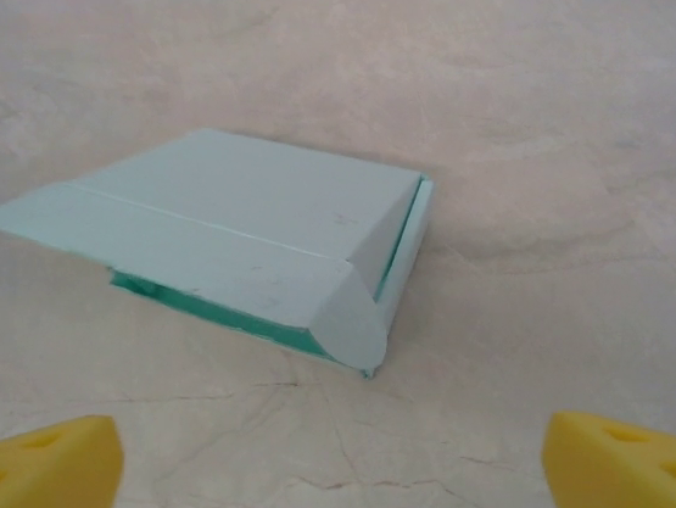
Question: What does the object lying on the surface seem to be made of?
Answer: Thin cardboard

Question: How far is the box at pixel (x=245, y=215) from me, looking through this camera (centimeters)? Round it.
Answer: 20

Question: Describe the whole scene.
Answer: A flat, pale blue-green cardboard box with a teal inside lies on a beige, marble-like surface with faint veins. Its lid is partly open, with the front flap sticking out. Two yellow gripper fingers show at the bottom left and bottom right corners.

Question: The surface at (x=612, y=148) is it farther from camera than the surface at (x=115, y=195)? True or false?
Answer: True.

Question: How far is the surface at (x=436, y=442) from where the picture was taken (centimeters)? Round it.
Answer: 23

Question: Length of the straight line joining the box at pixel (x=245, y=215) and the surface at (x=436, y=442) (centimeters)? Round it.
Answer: 14

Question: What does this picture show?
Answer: A partly open, light blue-green cardboard box on a beige stone-look surface, with yellow gripper tips at the lower corners.

